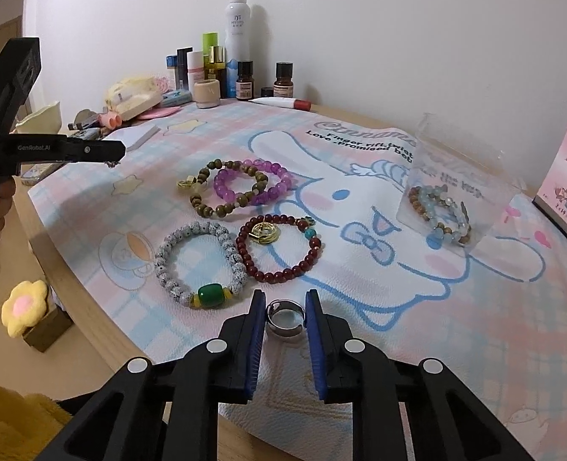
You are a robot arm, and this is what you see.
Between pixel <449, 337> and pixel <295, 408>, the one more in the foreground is pixel <295, 408>.
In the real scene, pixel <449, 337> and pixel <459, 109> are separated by 16.0 inches, point to point.
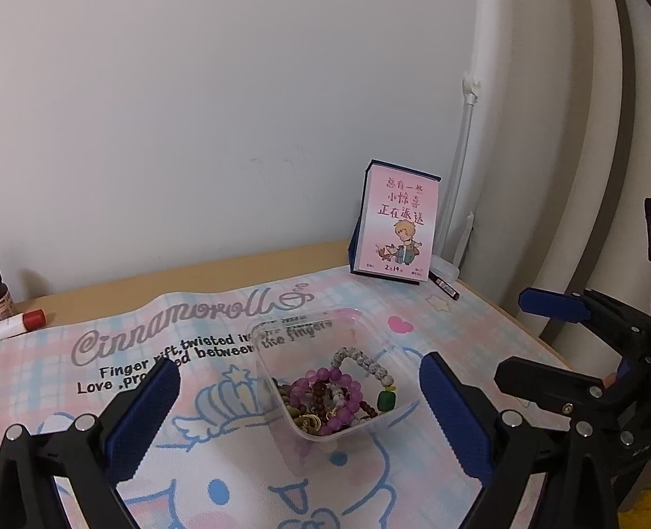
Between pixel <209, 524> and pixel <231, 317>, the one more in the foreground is pixel <209, 524>.
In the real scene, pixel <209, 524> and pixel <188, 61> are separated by 17.0 inches, point to point.
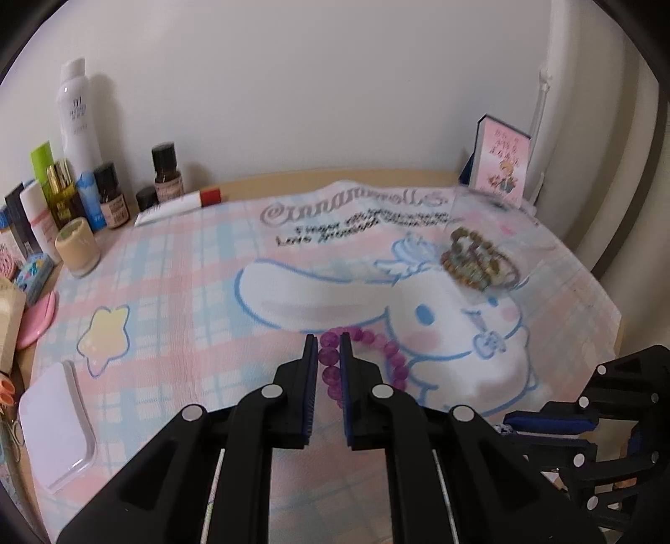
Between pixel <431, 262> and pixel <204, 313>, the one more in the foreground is pixel <204, 313>.
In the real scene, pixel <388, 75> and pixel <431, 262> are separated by 12.7 inches, point to point.
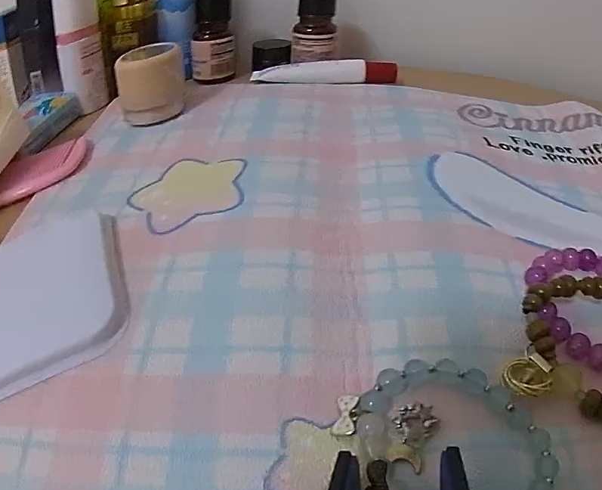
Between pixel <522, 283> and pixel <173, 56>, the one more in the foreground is pixel <522, 283>.
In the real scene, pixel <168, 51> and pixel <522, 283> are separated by 10.8 inches, point to point.
